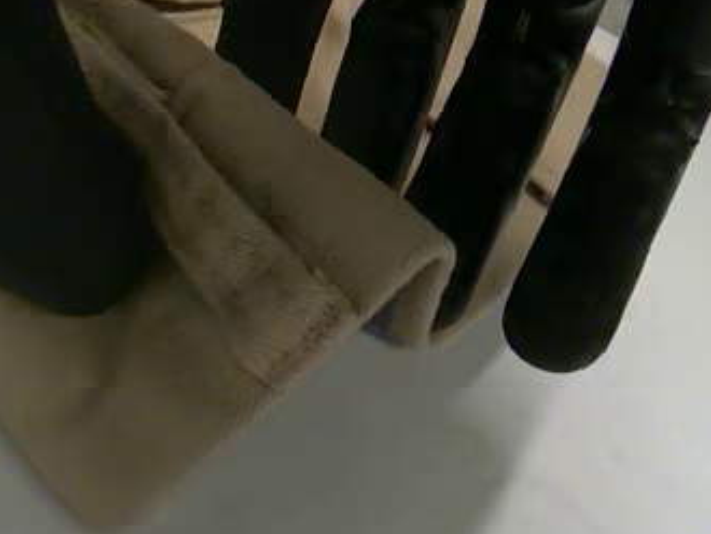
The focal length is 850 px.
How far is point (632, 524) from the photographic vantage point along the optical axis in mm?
168

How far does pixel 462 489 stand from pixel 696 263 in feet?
0.615

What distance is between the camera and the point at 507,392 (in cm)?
18.4

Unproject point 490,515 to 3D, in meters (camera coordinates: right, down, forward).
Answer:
(0.024, 0.045, 0.151)

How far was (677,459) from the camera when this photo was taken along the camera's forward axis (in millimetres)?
192

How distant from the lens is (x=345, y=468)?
0.471 feet

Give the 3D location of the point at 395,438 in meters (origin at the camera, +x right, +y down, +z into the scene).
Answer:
(0.007, 0.032, 0.155)

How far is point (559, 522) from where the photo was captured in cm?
15.8

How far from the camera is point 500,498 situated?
6.15 inches

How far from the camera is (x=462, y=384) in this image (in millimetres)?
177

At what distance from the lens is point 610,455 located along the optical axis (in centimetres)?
18.3

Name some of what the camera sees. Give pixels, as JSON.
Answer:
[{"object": "waistband", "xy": [266, 248]}]
